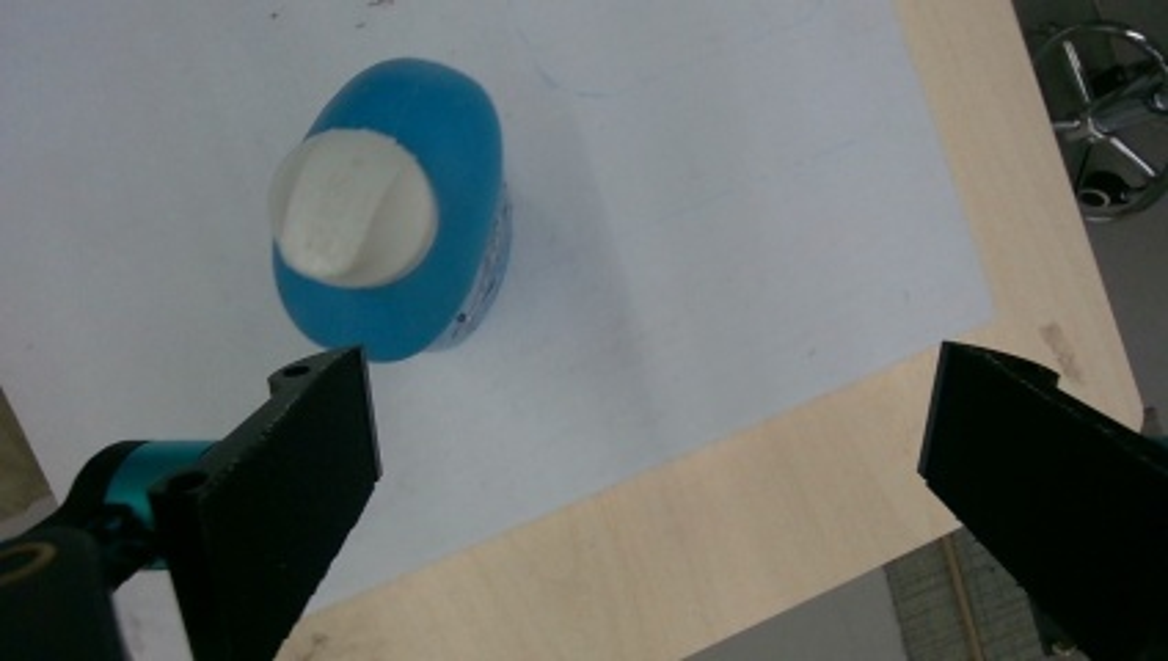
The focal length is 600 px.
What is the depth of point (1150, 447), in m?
0.065
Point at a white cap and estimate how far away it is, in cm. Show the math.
Location: (351, 196)
Endpoints: (271, 207), (433, 207)
Span in pixels = 433 - 271 = 162 px
Actual span ≈ 3.1 cm
Depth = focal length × actual span / span in pixels = 600 × 3.1 / 162 = 11.5 cm
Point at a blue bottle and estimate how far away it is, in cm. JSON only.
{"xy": [387, 199], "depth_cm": 12.0}
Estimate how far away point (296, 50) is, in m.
0.298
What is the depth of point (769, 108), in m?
0.329
